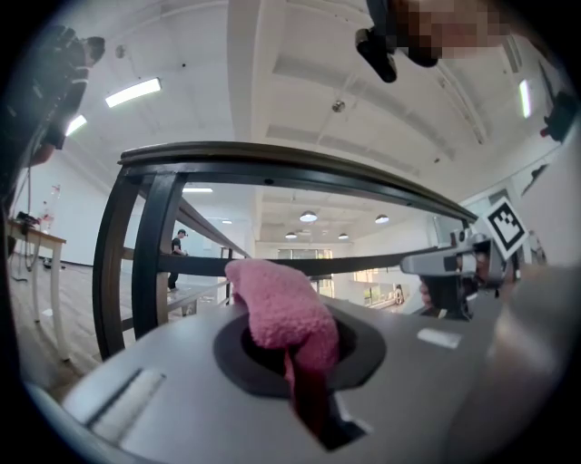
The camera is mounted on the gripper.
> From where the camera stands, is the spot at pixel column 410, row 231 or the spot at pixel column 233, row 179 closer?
The spot at pixel column 233, row 179.
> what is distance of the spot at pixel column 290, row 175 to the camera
Around 28 centimeters.
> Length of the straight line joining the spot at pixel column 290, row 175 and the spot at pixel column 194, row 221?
Around 53 centimeters.
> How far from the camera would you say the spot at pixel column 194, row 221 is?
Around 56 centimeters.
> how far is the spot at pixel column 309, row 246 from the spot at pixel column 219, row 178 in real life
Around 708 centimeters.
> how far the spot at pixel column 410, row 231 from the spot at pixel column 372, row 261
Around 638 centimeters.
